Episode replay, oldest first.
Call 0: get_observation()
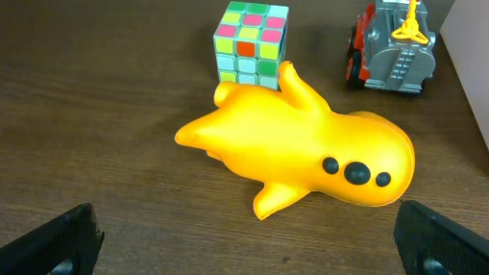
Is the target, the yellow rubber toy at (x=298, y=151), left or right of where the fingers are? Confirmed: right.
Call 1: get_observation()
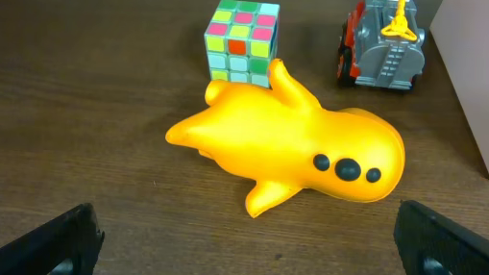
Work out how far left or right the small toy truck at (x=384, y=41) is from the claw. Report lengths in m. Best guess: 0.097 meters right.
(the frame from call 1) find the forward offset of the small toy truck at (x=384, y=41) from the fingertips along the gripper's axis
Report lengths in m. Around 0.155 meters forward.
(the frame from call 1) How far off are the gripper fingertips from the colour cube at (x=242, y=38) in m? Roughly 0.180 meters.
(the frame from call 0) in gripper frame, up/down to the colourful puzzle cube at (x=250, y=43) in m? Jog 0.008 meters up.
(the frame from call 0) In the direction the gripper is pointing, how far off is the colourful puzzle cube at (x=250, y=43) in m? 0.179 meters or so.
